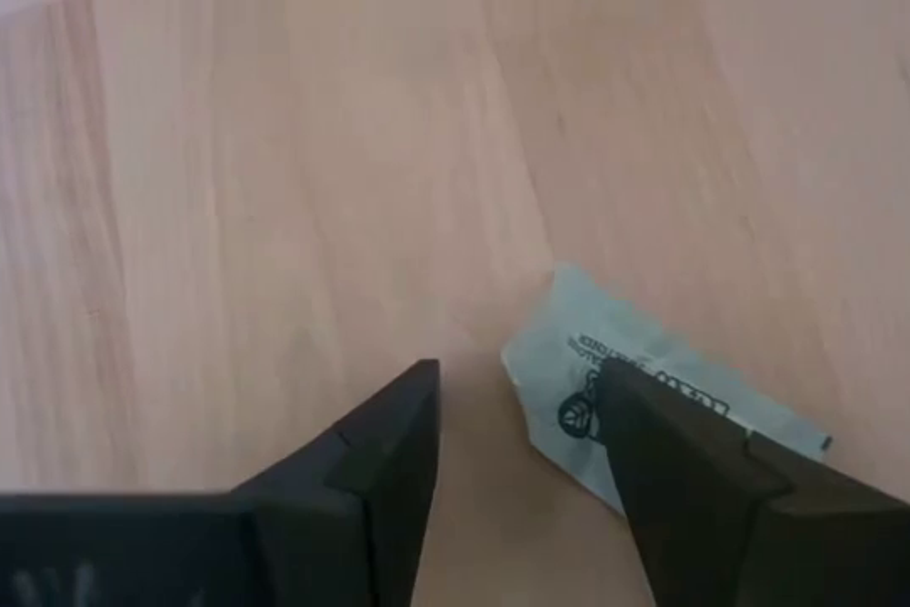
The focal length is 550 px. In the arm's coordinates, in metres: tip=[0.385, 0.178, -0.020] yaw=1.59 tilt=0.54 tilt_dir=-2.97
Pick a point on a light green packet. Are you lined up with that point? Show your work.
Light green packet: pixel (636, 336)
Spot straight below the gripper: (528, 396)
Error right in the image ≈ 0.020 m
Error up in the image ≈ 0.011 m
Image right, in the arm's axes = (cos(yaw), sin(yaw)) = (cos(1.59), sin(1.59)) = (-0.019, 1.000)
Image up, in the arm's axes = (-sin(yaw), cos(yaw)) = (-1.000, -0.019)
Move = error right · image right + error up · image up = 0.020 · (-0.019, 1.000) + 0.011 · (-1.000, -0.019) = (-0.011, 0.020) m
Target = tip + move = (0.385, 0.178) + (-0.011, 0.020) = (0.374, 0.198) m
Length of the move = √((-0.011)² + 0.020²) = 0.023 m
Lined up (within 0.02 m)? 0.023 ≥ 0.02, so no
